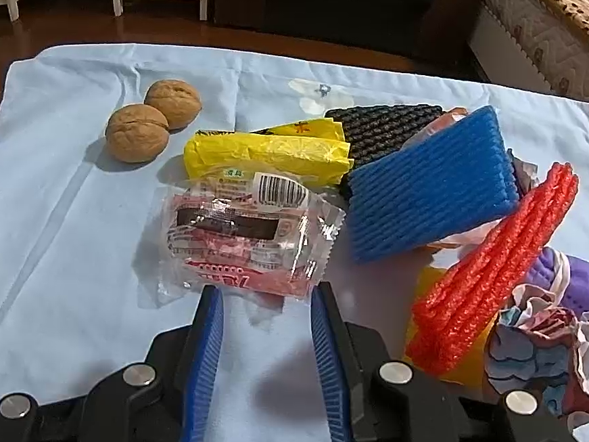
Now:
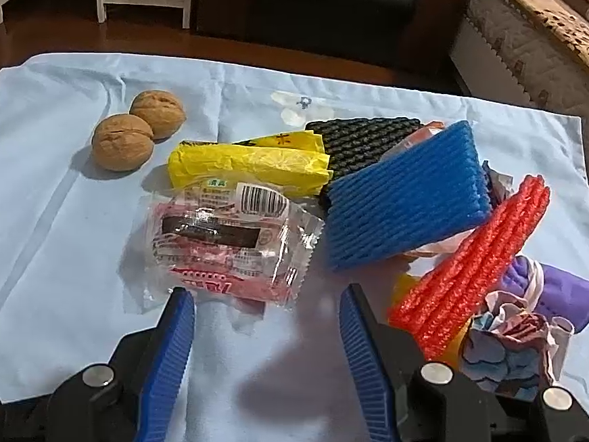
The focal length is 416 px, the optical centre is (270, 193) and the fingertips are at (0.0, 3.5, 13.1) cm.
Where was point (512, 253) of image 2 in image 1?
[540, 244]
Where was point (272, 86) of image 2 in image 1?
[289, 74]
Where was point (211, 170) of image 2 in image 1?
[228, 160]
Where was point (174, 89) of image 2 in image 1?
[189, 79]
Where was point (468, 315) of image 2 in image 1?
[495, 310]
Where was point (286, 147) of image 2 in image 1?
[305, 135]
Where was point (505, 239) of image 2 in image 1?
[533, 230]
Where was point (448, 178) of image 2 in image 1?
[473, 166]
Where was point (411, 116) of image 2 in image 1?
[433, 103]
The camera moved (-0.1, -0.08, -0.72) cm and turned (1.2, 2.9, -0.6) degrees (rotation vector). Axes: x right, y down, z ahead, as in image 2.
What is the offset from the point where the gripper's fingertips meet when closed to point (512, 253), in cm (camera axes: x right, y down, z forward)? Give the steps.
In image 1: (540, 244)
Lens distortion: too large to triangulate
Depth by eye ≈ 14.1 cm
Right of the camera ≈ 9.4 cm
Down from the camera ≈ 2.3 cm
From the fingertips = (right, down, depth) − fingertips = (9.4, 2.3, 14.1) − (0.0, 3.5, 13.1) = (9.4, -1.2, 1.0) cm
Between the fingers? no
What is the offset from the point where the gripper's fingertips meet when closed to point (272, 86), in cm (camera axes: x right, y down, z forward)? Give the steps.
In image 1: (289, 74)
Lens distortion: small
With the camera's turn undone = (289, 74) rotated by (-1.2, -2.9, 0.6) degrees = (269, 84)
Parallax in x = 269 − 272 = -3 px, too small to triangulate
Depth by eye ≈ 31.9 cm
Right of the camera ≈ 0.1 cm
Down from the camera ≈ -8.4 cm
From the fingertips = (right, down, depth) − fingertips = (0.1, -8.4, 31.9) − (0.0, 3.5, 13.1) = (0.1, -11.9, 18.8) cm
Between the fingers? no
